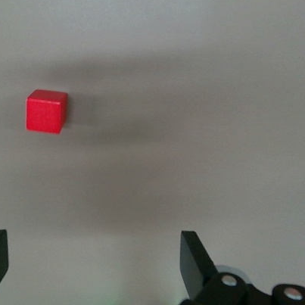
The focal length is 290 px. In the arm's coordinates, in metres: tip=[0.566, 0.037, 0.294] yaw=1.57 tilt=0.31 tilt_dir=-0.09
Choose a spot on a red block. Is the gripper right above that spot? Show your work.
Red block: pixel (47, 110)
Where the gripper would land: (111, 89)
Error right in the image ≈ -0.088 m
Error up in the image ≈ -0.016 m
Image right, in the arm's axes = (cos(yaw), sin(yaw)) = (cos(1.57), sin(1.57)) = (0.001, 1.000)
Image up, in the arm's axes = (-sin(yaw), cos(yaw)) = (-1.000, 0.001)
Move = error right × image right + error up × image up = -0.088 × (0.001, 1.000) + (-0.016) × (-1.000, 0.001) = (0.016, -0.088) m
Goal = tip + move = (0.566, 0.037) + (0.016, -0.088) = (0.582, -0.051) m
Distance to move = √(0.016² + (-0.088)²) = 0.089 m
Lined up (within 0.02 m)? 0.089 ≥ 0.02, so no
